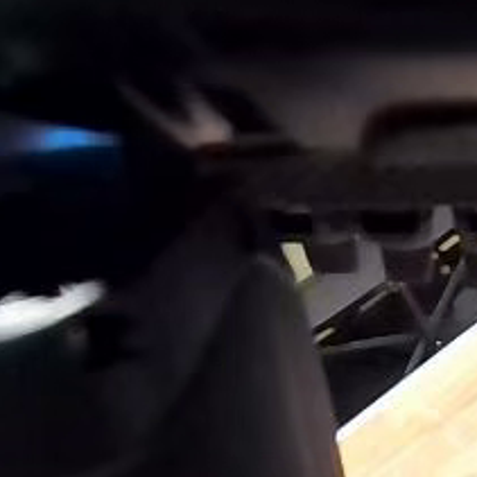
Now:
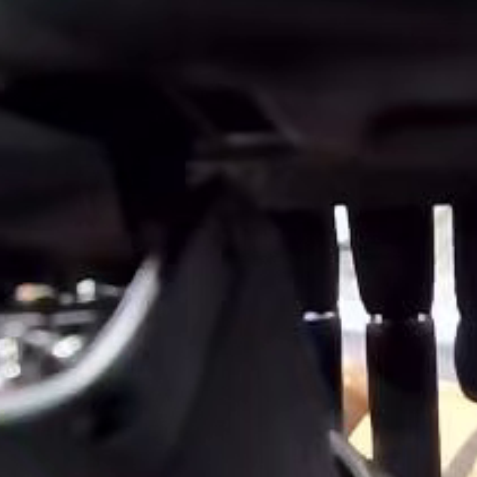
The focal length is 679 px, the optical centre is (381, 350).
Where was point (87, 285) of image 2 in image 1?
moved
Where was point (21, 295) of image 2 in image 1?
moved
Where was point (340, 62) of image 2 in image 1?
on the gripper
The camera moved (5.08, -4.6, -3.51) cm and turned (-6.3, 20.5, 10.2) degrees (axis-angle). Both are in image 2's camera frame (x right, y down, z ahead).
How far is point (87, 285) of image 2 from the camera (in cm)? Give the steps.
Match in image 1: it moved, so can't triangulate
Estimated depth ≈ 5.6 cm
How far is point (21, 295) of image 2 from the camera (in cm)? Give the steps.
Match in image 1: it moved, so can't triangulate
Estimated depth ≈ 5.7 cm
